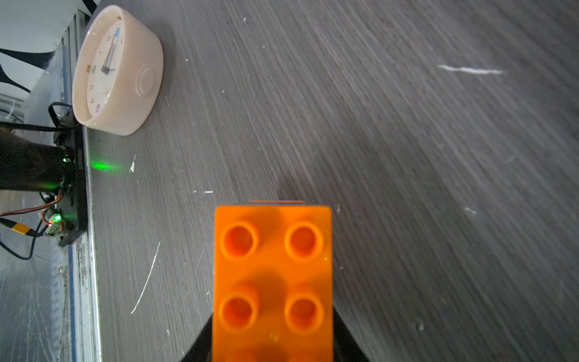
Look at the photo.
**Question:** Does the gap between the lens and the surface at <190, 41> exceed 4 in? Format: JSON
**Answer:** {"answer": true}

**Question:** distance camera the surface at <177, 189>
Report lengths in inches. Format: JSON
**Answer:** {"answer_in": 7.4}

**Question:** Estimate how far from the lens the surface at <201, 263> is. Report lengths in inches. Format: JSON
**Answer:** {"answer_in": 6.5}

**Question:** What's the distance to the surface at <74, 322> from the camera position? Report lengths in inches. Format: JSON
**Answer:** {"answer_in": 10.3}

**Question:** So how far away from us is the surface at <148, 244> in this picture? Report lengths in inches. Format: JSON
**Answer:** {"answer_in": 8.0}

